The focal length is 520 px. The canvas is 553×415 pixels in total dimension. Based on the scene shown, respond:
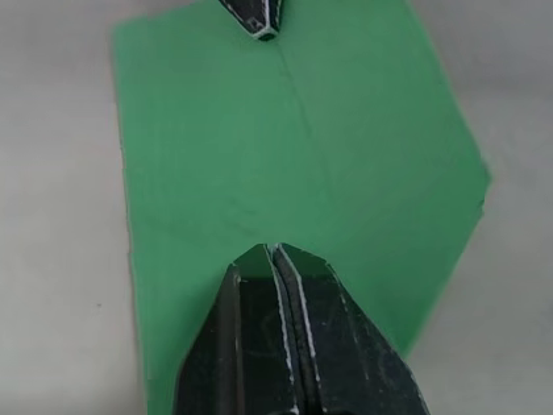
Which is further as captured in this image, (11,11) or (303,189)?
(11,11)

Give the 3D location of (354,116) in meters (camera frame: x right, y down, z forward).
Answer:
(0.017, -0.020, 0.121)

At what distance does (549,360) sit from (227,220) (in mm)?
67

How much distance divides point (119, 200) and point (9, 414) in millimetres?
47

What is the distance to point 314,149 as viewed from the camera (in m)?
0.116

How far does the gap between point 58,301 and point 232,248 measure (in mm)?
35

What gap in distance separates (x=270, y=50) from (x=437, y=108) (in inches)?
1.68

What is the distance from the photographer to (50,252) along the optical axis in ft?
0.334

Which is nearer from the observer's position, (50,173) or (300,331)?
(300,331)

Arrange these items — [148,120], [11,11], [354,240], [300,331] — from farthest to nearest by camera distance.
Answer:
[11,11]
[148,120]
[354,240]
[300,331]

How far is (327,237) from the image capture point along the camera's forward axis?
104mm

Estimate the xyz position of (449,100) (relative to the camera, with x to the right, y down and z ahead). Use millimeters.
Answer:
(41, -26, 130)

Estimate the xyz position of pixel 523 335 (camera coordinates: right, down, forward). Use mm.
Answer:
(47, 25, 103)

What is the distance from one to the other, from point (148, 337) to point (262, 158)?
46mm

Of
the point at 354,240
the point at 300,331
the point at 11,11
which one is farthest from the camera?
the point at 11,11

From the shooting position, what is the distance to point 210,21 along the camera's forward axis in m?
0.143

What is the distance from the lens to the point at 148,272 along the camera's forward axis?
10.0 cm

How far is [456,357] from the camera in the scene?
0.312 feet

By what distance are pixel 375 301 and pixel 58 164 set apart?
7.5 centimetres

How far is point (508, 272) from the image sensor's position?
10.9 cm

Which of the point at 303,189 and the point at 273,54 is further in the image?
the point at 273,54

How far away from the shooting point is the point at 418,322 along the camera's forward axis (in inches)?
3.71

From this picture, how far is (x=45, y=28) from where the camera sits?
14.3 cm
